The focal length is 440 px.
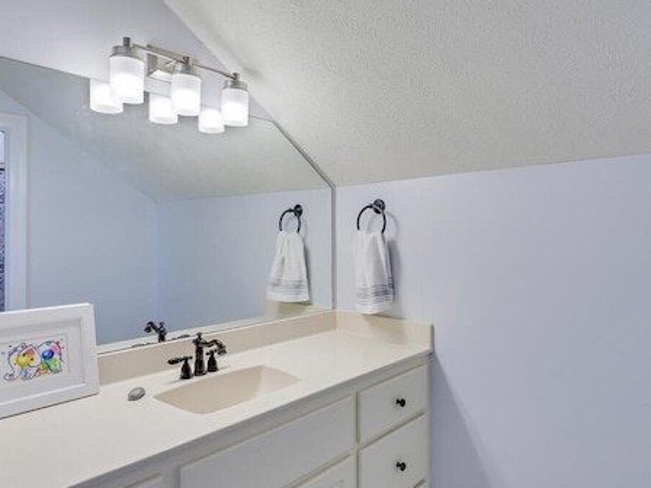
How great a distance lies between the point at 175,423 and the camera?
112 centimetres

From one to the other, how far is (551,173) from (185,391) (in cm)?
140

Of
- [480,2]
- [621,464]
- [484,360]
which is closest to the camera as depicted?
[480,2]

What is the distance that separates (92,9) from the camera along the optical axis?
4.79 ft

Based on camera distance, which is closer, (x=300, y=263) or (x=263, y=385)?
(x=263, y=385)

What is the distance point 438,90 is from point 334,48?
357mm

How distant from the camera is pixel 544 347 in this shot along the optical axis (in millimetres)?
1504

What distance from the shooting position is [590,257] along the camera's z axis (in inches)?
55.2

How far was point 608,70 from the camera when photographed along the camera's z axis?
3.77 ft

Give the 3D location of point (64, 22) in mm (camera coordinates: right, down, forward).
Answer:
(-822, -700, 1417)

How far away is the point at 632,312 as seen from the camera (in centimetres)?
133

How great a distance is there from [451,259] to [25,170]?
1458 mm

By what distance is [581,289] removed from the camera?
1422 millimetres

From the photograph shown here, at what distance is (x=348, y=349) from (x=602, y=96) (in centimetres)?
122

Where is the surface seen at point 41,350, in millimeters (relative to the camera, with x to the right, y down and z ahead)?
(-790, 297, 1253)

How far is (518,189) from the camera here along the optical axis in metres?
1.56

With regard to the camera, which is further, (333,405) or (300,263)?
(300,263)

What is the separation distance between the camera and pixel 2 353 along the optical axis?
3.91 feet

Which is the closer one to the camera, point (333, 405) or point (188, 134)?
point (333, 405)

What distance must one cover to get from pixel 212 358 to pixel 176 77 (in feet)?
3.28

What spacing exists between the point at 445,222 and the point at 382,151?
37cm

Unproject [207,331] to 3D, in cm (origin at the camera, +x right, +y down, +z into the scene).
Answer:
(-45, 34, 172)

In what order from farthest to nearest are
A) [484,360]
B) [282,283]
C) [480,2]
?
[282,283] > [484,360] > [480,2]
